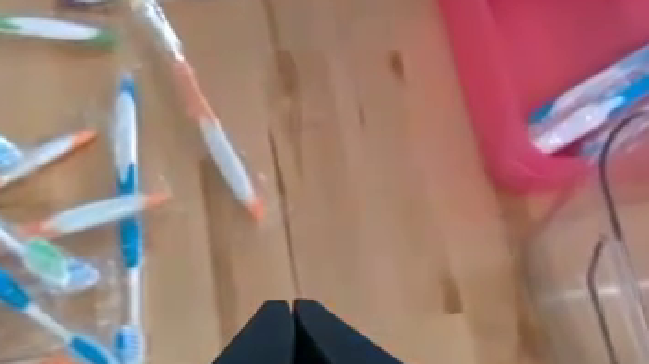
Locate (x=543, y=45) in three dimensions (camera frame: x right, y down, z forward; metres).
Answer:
(0.131, -0.083, 0.393)

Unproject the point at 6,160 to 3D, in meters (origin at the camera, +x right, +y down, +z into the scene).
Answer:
(-0.183, -0.013, 0.327)

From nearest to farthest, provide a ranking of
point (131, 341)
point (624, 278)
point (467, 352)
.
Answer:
point (624, 278) < point (131, 341) < point (467, 352)

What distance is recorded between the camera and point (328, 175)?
351 millimetres

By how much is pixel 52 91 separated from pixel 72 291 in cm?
13.0

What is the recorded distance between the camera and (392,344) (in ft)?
1.047

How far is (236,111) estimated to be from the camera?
0.361 metres

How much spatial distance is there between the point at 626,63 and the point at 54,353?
36.1 cm

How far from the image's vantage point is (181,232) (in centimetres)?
33.1

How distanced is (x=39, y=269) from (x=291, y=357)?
0.254 m

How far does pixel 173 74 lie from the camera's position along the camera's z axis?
0.364m

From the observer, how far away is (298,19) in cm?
38.8

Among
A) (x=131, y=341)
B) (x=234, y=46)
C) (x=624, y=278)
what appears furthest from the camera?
(x=234, y=46)

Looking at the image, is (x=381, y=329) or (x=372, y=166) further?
(x=372, y=166)

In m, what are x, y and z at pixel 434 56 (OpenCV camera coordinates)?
(0.066, -0.076, 0.385)

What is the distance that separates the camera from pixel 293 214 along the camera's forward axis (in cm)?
34.1

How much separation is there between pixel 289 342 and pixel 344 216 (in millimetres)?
259

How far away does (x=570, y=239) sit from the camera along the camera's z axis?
13.71 inches

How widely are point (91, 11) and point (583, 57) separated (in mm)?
307

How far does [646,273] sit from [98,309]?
0.973 ft

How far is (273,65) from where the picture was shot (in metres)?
0.374

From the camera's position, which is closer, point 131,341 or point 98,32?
point 131,341

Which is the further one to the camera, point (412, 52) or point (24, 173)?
point (412, 52)
